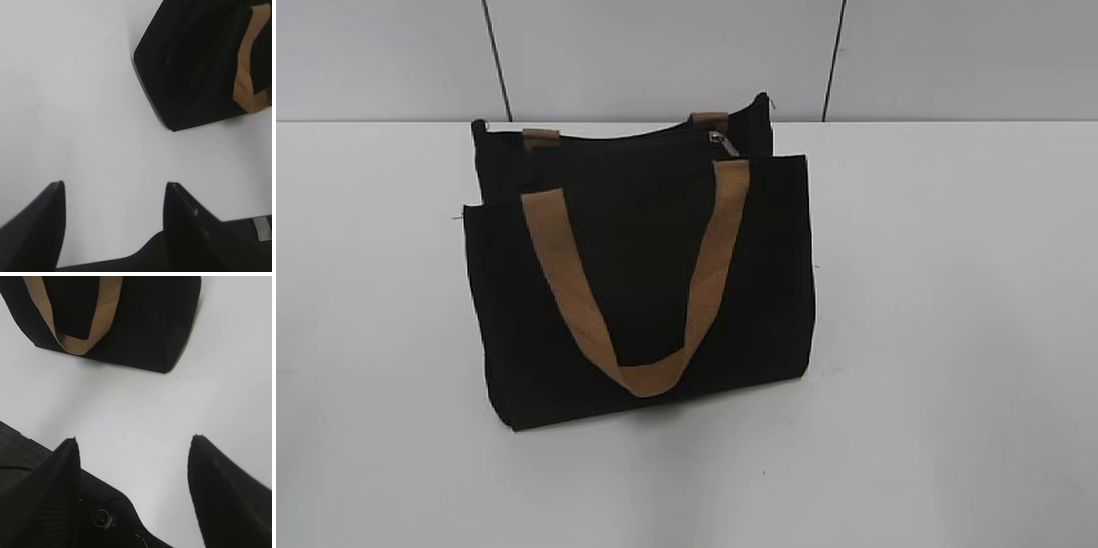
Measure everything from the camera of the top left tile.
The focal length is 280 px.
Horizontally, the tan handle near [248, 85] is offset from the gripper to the right.
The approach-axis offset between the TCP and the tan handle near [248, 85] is 29.3 centimetres.
